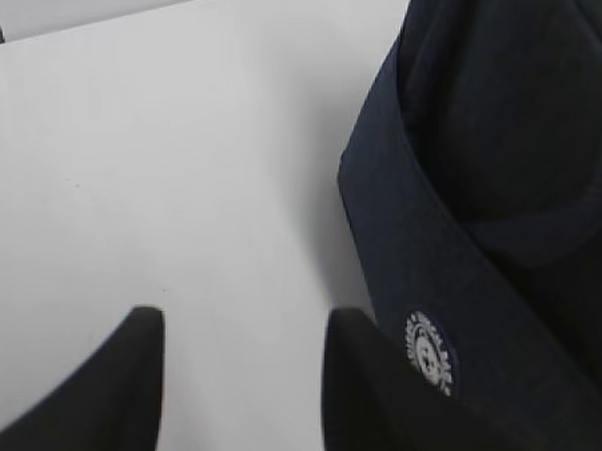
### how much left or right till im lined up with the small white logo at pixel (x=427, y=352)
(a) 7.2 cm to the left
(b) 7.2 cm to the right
b

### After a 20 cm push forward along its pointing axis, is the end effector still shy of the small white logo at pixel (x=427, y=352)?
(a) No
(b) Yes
a

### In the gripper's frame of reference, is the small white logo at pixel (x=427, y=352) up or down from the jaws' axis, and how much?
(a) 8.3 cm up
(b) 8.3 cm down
b

